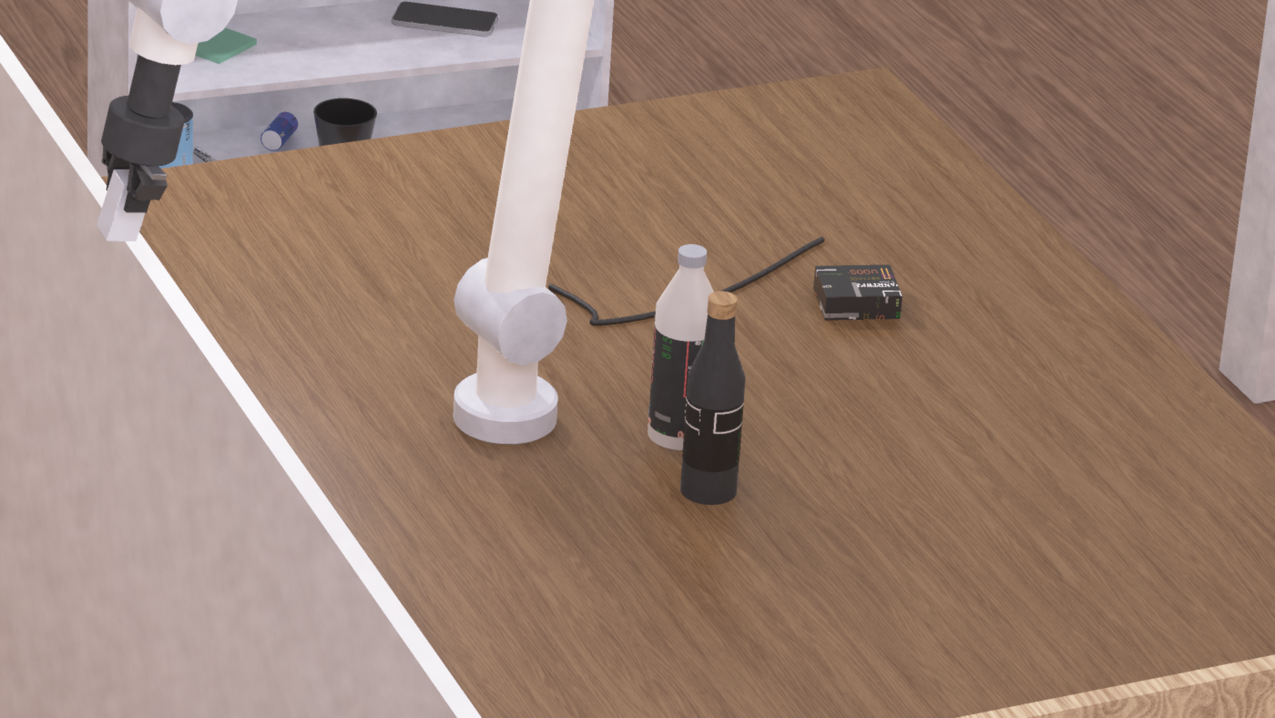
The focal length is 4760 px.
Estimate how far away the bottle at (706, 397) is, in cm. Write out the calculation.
Physical size ≈ 5.9 cm
Edges: (687, 396), (743, 400)
Size in pixels = √((743 − 687)² + (400 − 396)²) = 56 px
Depth = focal length × physical size ÷ size in pixels = 4760 × 5.9 ÷ 56 = 501.5 cm
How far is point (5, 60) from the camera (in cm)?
526.6
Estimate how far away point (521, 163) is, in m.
4.964
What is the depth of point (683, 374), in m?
5.055
